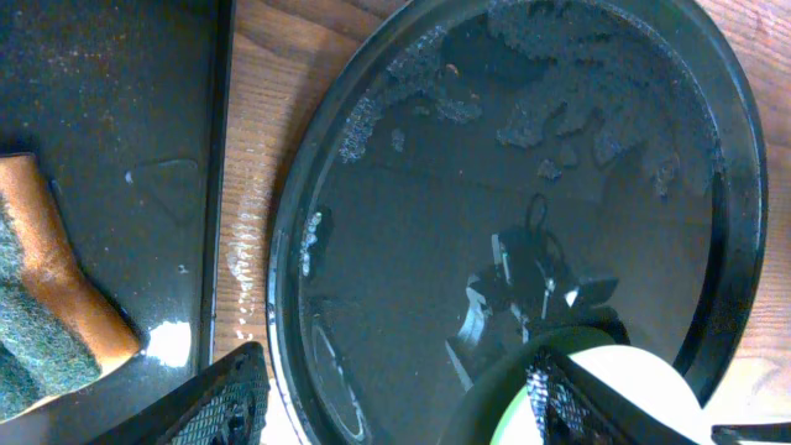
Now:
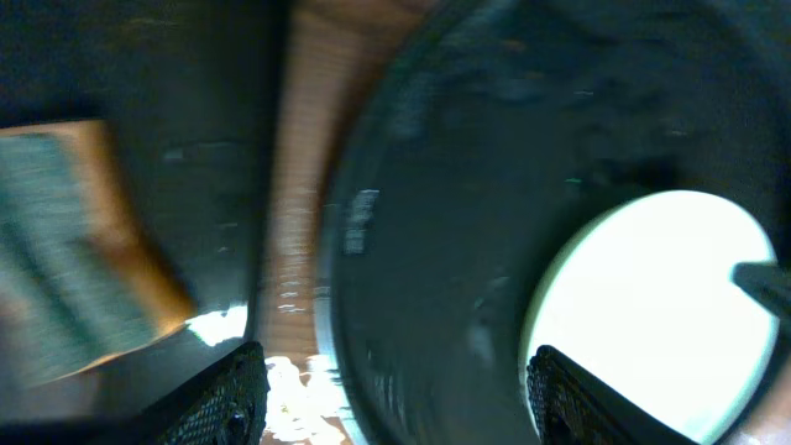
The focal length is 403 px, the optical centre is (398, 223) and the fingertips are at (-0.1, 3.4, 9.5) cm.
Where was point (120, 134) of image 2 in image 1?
[48, 169]
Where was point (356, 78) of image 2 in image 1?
[298, 105]
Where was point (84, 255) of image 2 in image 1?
[15, 297]
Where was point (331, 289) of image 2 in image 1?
[283, 314]
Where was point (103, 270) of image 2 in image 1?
[36, 310]
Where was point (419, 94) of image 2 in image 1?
[360, 118]
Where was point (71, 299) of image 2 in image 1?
[1, 344]
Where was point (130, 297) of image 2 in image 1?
[69, 336]
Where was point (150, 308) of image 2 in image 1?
[91, 346]
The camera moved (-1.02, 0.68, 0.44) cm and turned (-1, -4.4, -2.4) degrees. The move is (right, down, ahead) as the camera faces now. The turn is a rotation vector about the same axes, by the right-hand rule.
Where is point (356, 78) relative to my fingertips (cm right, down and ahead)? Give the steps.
In image 1: (298, 105)
Lens distortion: small
Corrected for the turn = (298, 105) rotated by (1, 4.4, 2.4) degrees = (335, 96)
Disparity in x = 335 − 356 = -21 px
Pixels from centre = 335 − 398 = -63 px
Depth = (focal length × move right − pixels from centre × move ahead) / disparity = (403 × (-1.02) − (-63) × 0.44) / (-21) = (-411.06 − (-27.72)) / (-21) = -383.34 / (-21) = 18.3 cm
Right of the camera = (x − centre x) × depth / focal length = (356 − 398) × 18.3 / 403 = -1.9 cm
Down from the camera = (y − centre y) × depth / focal length = (78 − 223) × 18.3 / 403 = -6.6 cm
From the fingertips = (right, down, depth) − fingertips = (-1.9, -6.6, 18.3) − (-0.1, 3.4, 9.5) = (-1.8, -10.0, 8.8) cm
Would the fingertips close on that exact spot? no
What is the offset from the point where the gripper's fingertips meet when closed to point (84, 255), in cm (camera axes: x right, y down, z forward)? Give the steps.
In image 1: (15, 297)
Lens distortion: small
Corrected for the turn = (15, 297) rotated by (1, 4.4, 2.4) degrees = (69, 271)
Disparity in y = 271 − 255 = 16 px
Pixels from centre = 271 − 223 = 48 px
Depth = (focal length × move down − pixels from centre × move ahead) / disparity = (403 × 0.68 − 48 × 0.44) / 16 = (274.04 − 21.12) / 16 = 252.92 / 16 = 15.8 cm
Right of the camera ≈ -12.5 cm
Down from the camera ≈ 1.3 cm
From the fingertips = (right, down, depth) − fingertips = (-12.5, 1.3, 15.8) − (-0.1, 3.4, 9.5) = (-12.4, -2.1, 6.3) cm
Would the fingertips close on that exact spot? no
